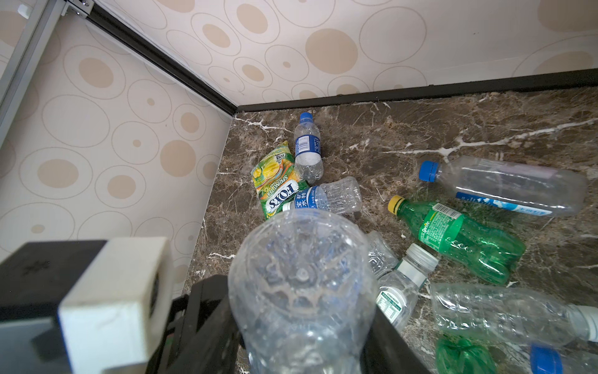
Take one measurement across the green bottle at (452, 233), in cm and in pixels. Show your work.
Physical size ≈ 5.6 cm
Edge pixels: (443, 254), (462, 214)
Size in the image = √((462 − 443)² + (254 − 214)²) = 44 px
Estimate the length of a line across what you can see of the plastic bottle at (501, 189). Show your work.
Physical size ≈ 5.5 cm
Edge pixels: (499, 207), (506, 162)
Size in the image = √((506 − 499)² + (207 − 162)²) = 46 px
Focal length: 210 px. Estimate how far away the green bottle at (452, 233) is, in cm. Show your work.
Distance from the camera = focal length × physical size / size in the image = 210 × 5.6 / 44 = 26.7 cm
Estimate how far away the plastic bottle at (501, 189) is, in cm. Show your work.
Distance from the camera = focal length × physical size / size in the image = 210 × 5.5 / 46 = 25.1 cm
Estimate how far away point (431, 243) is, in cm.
29.2
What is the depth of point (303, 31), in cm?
38.3
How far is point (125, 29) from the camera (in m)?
0.48
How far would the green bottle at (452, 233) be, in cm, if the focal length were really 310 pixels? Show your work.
Distance from the camera = focal length × physical size / size in the image = 310 × 5.6 / 44 = 39.5 cm
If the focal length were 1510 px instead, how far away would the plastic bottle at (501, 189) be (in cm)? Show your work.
Distance from the camera = focal length × physical size / size in the image = 1510 × 5.5 / 46 = 180.5 cm
